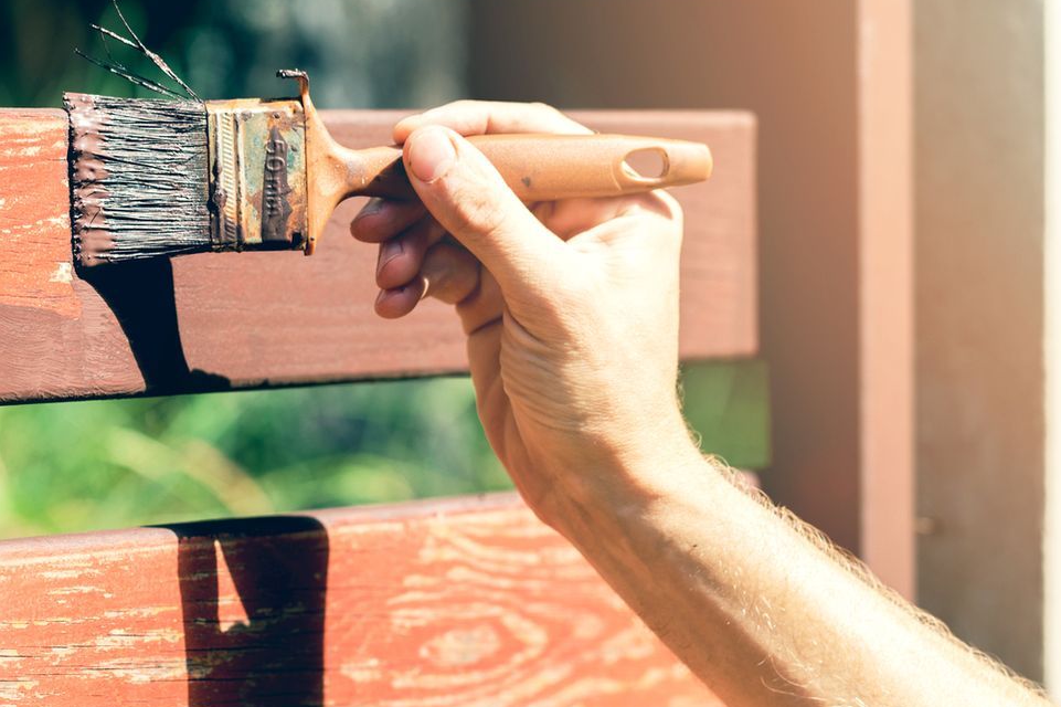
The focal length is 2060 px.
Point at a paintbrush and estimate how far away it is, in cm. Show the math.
Pixel: (288, 172)
Endpoints: (72, 172), (708, 166)
Size in pixels = √((708 − 72)² + (172 − 166)²) = 636 px
Physical size ≈ 21.5 cm
Distance from the camera = focal length × physical size ÷ size in pixels = 2060 × 21.5 ÷ 636 = 69.6 cm
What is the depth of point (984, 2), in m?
0.914
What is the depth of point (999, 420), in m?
0.927
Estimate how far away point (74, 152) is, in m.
0.695
